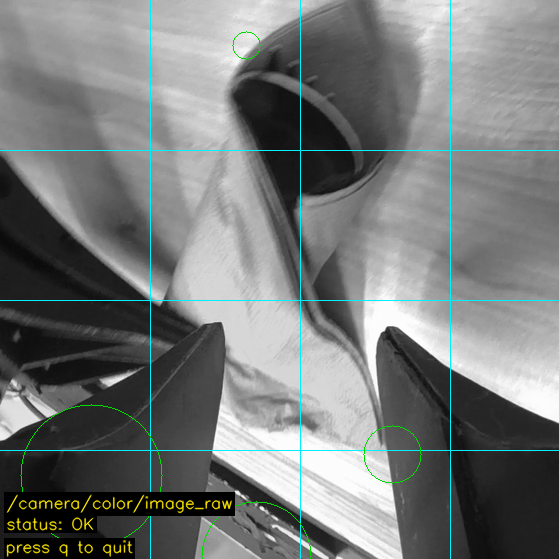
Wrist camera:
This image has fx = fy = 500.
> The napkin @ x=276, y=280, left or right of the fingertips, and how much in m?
Roughly 0.007 m to the left for the napkin @ x=276, y=280.
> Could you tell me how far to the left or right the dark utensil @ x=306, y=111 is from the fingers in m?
0.002 m to the right, roughly.
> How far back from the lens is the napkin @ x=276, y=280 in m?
Estimated at 0.166 m.
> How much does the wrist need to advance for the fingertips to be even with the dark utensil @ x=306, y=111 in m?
That'd be 0.033 m.
